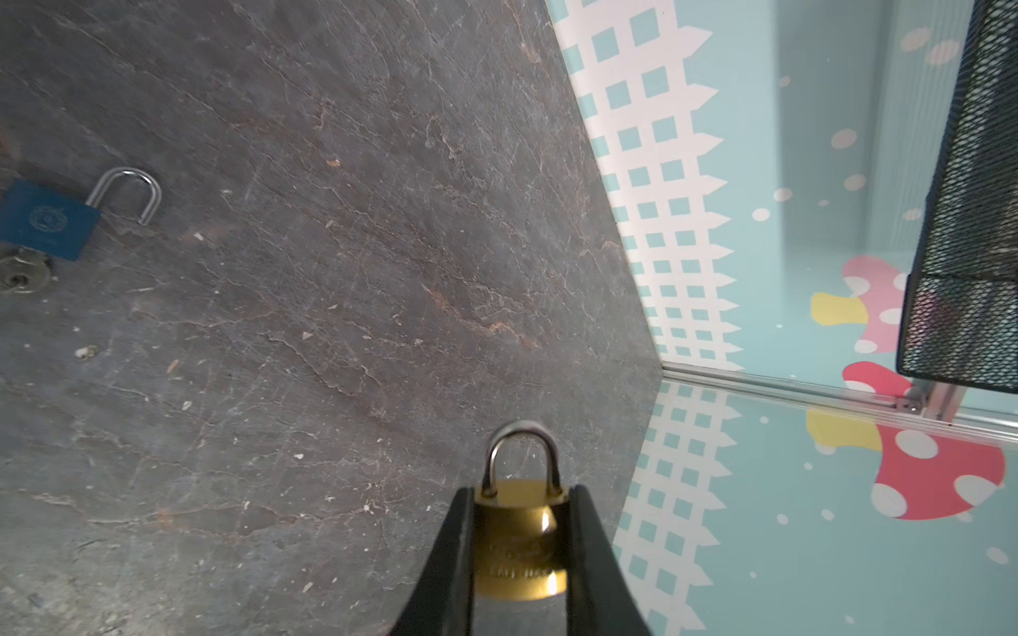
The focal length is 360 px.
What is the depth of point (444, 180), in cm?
31.8
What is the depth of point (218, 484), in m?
0.207
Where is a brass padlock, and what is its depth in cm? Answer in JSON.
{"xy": [521, 562], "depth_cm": 7.3}
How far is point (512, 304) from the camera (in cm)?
40.1
